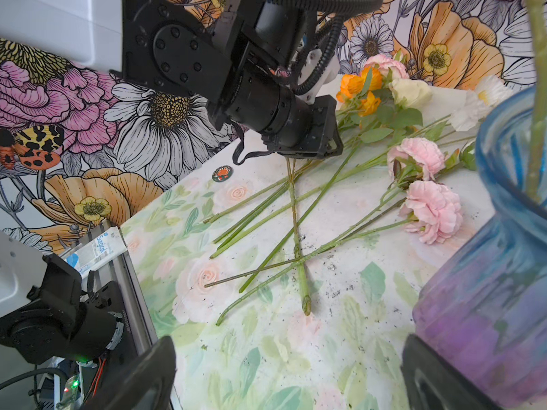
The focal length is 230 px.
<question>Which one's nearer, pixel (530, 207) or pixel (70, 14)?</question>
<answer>Pixel (530, 207)</answer>
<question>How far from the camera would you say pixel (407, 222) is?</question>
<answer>12.5 inches</answer>
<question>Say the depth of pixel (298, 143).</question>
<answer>11.9 inches</answer>
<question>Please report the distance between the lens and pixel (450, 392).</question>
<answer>2.4 inches</answer>
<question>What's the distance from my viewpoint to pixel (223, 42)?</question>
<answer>8.3 inches</answer>
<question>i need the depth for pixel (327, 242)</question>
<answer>13.4 inches</answer>
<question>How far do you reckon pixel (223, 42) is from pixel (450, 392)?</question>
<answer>10.0 inches</answer>
